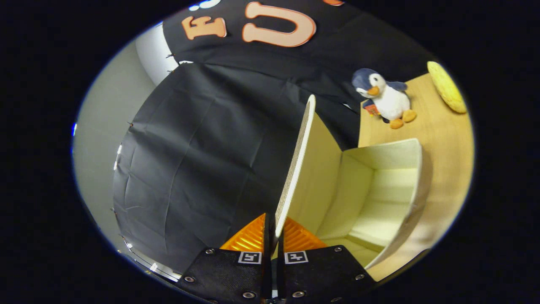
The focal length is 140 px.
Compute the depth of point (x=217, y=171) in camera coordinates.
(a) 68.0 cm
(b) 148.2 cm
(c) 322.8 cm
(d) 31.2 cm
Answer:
(a)
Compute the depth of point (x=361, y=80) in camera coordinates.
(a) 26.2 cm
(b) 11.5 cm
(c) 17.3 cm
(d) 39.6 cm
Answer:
(a)
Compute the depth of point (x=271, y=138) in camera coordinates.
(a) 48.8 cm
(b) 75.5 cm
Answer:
(b)
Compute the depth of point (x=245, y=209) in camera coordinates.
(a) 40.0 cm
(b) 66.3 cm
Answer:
(b)
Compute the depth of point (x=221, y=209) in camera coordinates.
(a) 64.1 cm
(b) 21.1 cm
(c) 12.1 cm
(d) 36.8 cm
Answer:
(a)
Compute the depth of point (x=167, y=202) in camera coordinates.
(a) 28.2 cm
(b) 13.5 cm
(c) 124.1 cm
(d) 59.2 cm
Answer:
(d)
